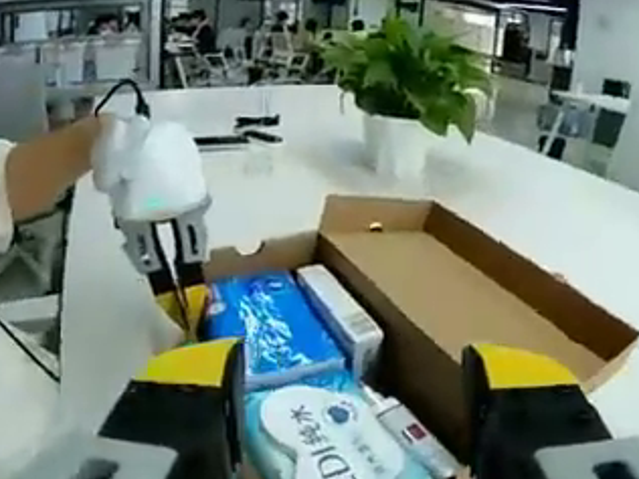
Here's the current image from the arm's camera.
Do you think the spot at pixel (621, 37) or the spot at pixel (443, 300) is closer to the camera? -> The spot at pixel (443, 300).
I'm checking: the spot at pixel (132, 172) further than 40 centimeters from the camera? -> No.
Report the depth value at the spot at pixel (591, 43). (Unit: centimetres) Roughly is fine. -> 398 centimeters.
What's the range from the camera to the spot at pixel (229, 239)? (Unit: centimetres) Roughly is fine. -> 61 centimeters.
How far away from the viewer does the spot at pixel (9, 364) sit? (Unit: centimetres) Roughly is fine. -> 29 centimeters.
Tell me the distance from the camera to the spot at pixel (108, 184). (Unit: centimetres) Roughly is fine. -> 27 centimeters.
